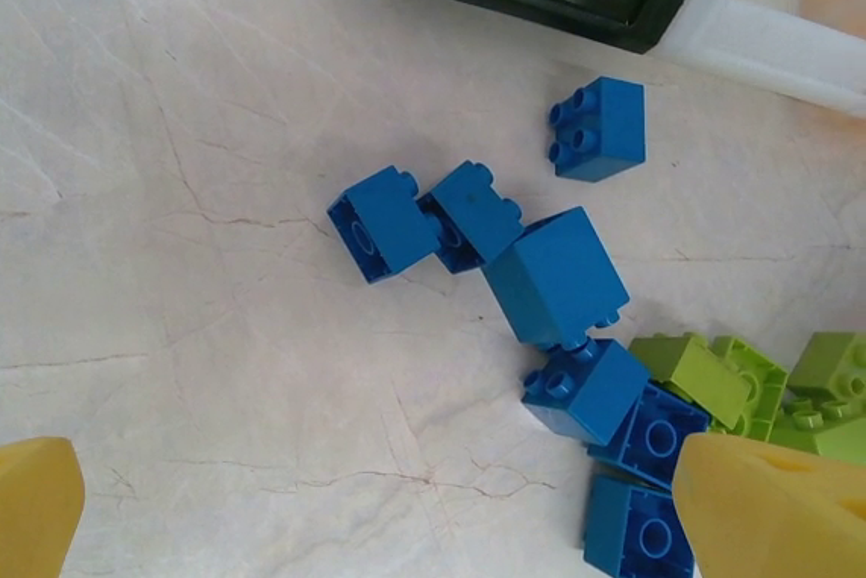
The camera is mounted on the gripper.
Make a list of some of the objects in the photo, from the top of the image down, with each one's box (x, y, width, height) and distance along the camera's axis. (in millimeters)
1. blue toy brick: [549, 77, 97, 105]; 220 mm
2. blue toy brick: [419, 161, 104, 112]; 199 mm
3. blue toy brick: [328, 165, 112, 119]; 190 mm
4. blue toy brick: [482, 206, 147, 143]; 203 mm
5. green toy brick: [629, 332, 122, 96]; 213 mm
6. green toy brick: [787, 332, 79, 73]; 249 mm
7. green toy brick: [711, 337, 76, 104]; 248 mm
8. blue toy brick: [522, 340, 127, 104]; 199 mm
9. blue toy brick: [588, 384, 122, 106]; 212 mm
10. green toy brick: [769, 399, 97, 65]; 225 mm

